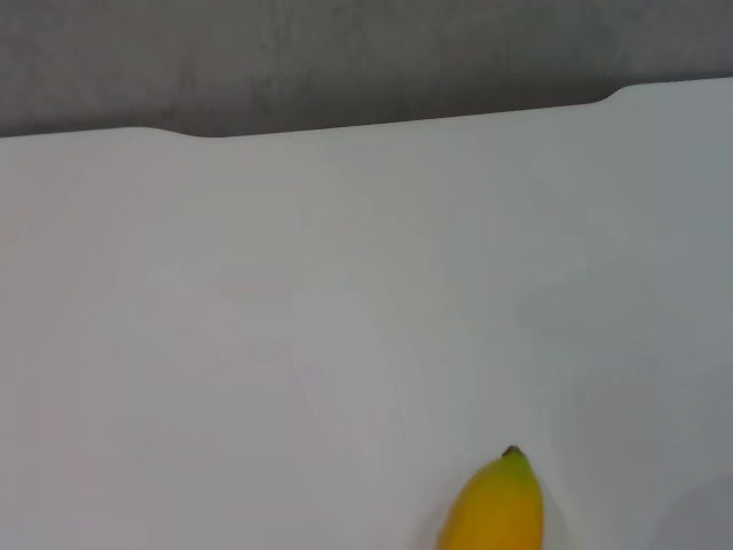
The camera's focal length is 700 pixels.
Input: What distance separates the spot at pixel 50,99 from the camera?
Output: 49.4cm
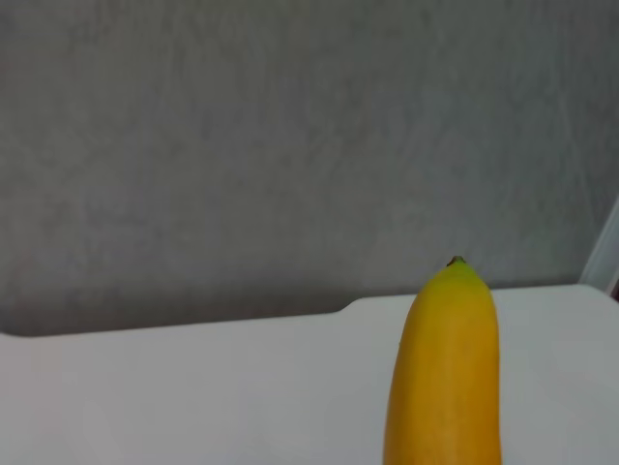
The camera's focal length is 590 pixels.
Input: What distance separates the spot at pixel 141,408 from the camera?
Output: 48.2cm
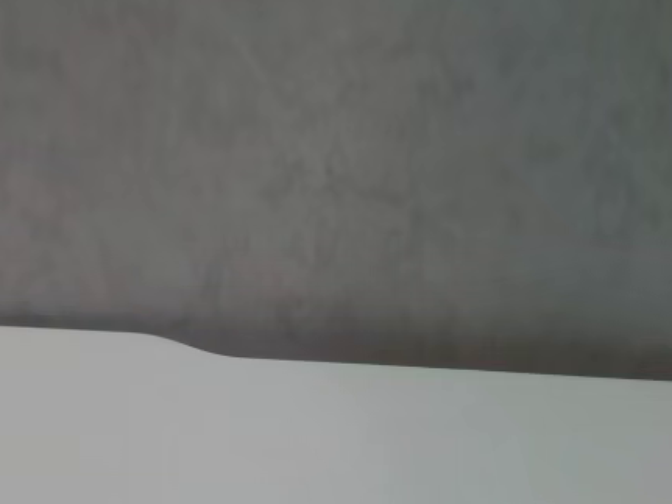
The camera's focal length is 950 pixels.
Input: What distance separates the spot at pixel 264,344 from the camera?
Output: 61.2cm
